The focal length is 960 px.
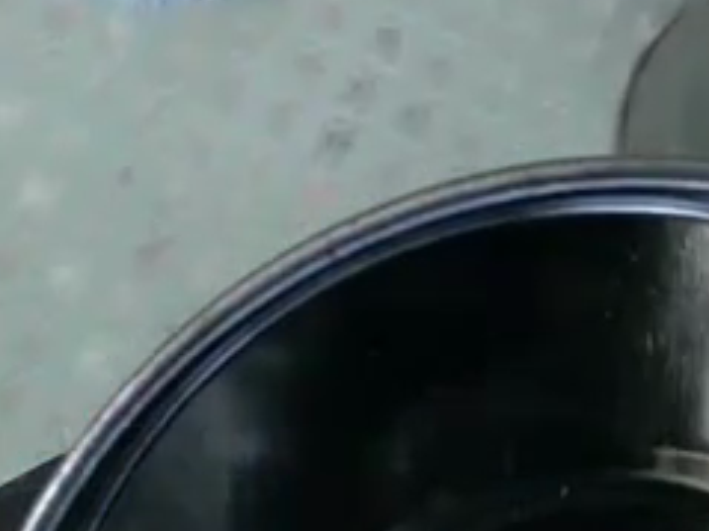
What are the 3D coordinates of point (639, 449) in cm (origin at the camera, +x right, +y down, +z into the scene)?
(2.4, 1.5, 7.8)

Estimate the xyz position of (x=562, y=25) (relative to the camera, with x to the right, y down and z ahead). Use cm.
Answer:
(7.7, -8.8, 35.0)

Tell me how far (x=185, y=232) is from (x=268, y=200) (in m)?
0.030

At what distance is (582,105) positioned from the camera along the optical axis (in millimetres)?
346

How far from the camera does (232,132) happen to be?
342mm

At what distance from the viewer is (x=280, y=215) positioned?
337mm

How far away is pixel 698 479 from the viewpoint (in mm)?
77

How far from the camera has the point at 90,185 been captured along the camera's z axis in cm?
33.8

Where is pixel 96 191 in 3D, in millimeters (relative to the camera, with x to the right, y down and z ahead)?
(-87, -25, 338)

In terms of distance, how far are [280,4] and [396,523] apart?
0.967 ft

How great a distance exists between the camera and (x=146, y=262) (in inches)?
13.17

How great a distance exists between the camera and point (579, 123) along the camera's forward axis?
345mm

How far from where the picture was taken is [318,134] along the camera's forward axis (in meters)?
0.342

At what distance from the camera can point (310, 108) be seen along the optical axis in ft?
1.126

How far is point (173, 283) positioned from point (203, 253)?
0.56 inches

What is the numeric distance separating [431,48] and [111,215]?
12.6cm

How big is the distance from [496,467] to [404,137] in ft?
0.887
